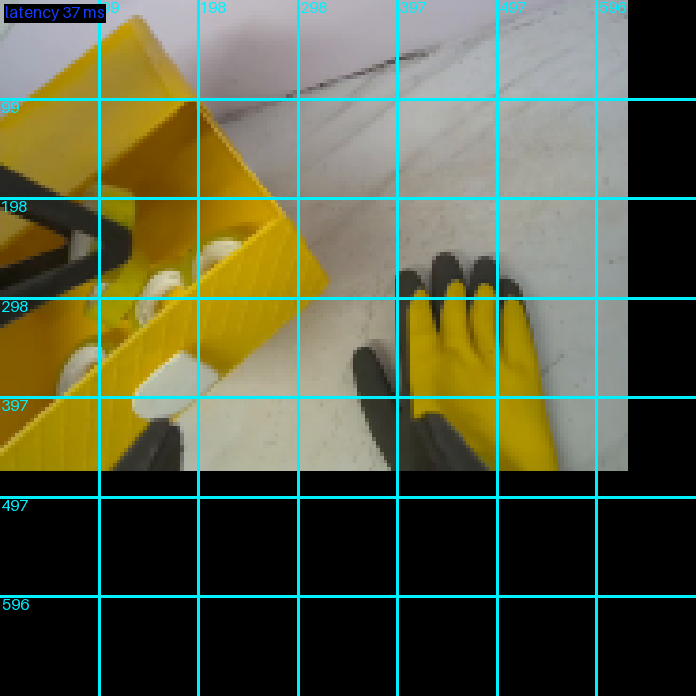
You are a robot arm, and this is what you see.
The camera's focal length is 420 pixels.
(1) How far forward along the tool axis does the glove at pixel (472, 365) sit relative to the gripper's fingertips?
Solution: 15.5 cm
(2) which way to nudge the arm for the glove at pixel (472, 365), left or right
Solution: right
